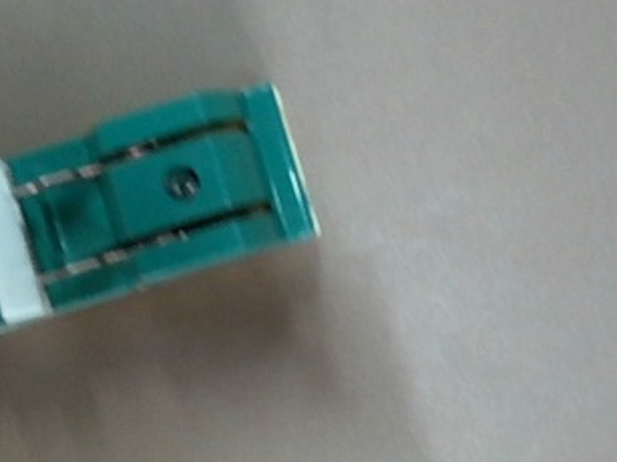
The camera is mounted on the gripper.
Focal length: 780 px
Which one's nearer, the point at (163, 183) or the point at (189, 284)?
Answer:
It's the point at (163, 183).
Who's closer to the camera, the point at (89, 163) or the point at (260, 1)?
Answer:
The closer one is the point at (89, 163).
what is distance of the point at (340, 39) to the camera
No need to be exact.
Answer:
Close to 23 centimeters.
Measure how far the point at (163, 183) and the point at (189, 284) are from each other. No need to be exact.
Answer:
roughly 5 centimeters
